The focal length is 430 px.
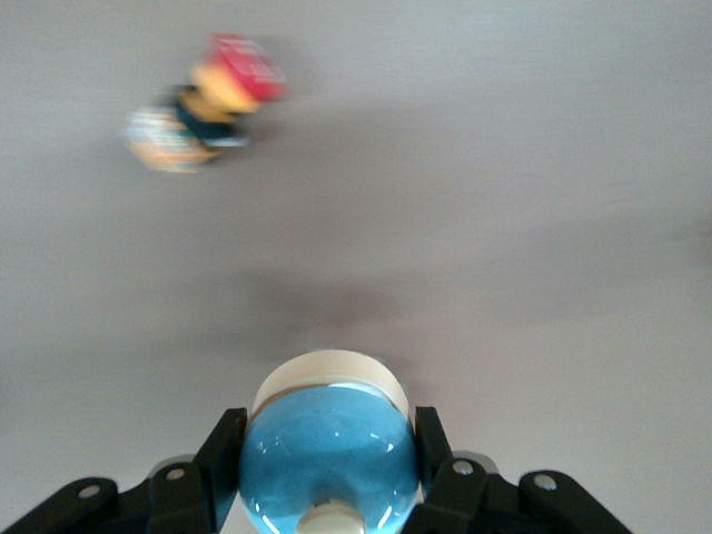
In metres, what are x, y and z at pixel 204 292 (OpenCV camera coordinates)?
(-0.108, 0.016, 0.301)

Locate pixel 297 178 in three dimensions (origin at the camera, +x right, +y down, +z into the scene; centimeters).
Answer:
(-3.8, -5.6, 26.7)

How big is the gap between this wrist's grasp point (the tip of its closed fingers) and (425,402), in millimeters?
183

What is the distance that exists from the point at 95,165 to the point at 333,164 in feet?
0.494

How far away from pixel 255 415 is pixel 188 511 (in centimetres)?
4.4

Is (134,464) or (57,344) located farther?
(134,464)

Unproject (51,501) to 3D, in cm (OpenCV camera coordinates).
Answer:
(-7.2, 5.5, 10.1)

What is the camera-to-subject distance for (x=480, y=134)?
251mm

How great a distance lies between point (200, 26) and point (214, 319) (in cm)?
18.7

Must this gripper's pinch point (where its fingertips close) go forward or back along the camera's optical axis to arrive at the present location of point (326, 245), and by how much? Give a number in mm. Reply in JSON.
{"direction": "forward", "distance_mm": 119}

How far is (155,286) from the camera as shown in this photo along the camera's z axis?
0.987 ft

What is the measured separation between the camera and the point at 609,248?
275mm

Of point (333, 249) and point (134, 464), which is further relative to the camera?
point (134, 464)

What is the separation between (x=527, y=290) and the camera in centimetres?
28.9

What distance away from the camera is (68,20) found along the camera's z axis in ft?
0.778

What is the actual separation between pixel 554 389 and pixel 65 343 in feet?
1.217

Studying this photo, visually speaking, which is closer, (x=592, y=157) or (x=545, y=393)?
(x=592, y=157)

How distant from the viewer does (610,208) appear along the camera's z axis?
10.42 inches

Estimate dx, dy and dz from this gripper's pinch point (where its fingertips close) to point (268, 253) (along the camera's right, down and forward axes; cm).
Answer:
(-4.9, -7.0, 12.3)

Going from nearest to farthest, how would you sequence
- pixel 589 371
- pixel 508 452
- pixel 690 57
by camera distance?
1. pixel 690 57
2. pixel 589 371
3. pixel 508 452

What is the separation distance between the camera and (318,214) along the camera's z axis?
275 millimetres

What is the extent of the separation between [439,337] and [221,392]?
0.174m

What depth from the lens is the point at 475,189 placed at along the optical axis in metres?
0.264

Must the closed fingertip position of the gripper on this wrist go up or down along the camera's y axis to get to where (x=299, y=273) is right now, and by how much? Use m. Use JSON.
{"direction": "up", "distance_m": 0.057}

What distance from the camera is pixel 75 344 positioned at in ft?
1.062

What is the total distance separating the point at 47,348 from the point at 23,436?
0.333ft

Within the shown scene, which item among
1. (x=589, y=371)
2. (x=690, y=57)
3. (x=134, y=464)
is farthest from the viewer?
(x=134, y=464)
